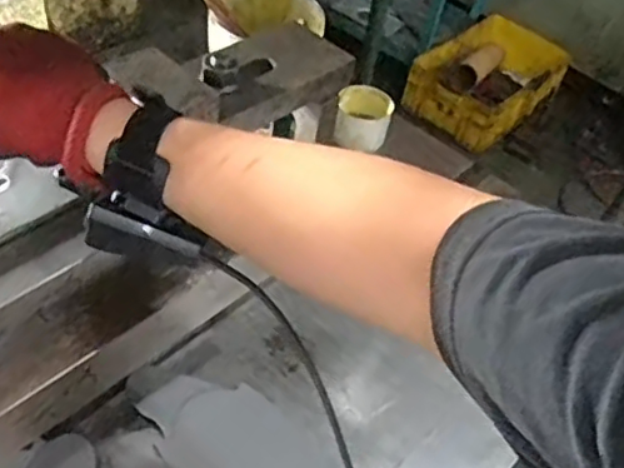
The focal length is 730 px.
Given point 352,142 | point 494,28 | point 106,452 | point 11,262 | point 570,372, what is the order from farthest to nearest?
point 494,28 > point 352,142 > point 106,452 > point 11,262 > point 570,372

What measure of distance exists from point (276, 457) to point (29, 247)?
0.258 meters

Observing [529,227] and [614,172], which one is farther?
[614,172]

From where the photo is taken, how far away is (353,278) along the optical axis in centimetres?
36.2

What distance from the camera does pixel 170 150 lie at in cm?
38.5

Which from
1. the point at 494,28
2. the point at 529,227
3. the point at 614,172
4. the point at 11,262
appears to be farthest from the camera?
the point at 494,28

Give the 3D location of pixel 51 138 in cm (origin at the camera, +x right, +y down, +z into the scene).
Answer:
(-14.3, -5.3, 39.8)

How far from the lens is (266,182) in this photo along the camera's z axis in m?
0.366

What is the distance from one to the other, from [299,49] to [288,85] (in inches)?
2.95

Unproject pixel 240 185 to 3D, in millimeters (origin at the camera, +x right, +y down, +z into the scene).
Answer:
(-36, -25, 373)

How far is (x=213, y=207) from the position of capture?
385 millimetres

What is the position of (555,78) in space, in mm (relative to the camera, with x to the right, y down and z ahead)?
(827, -529, 2526)

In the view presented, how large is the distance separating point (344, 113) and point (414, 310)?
53.2 centimetres

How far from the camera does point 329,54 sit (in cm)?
73.8

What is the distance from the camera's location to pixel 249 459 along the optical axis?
571mm

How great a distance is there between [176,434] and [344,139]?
1.434 feet

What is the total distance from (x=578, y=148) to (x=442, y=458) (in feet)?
7.108

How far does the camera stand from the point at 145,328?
1.664ft

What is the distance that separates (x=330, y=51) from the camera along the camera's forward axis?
73.9 cm

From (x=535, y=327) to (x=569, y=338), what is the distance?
0.050ft

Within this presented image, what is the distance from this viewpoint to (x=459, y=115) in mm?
2454

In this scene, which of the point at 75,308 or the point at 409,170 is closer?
the point at 409,170

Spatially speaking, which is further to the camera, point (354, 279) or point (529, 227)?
point (354, 279)
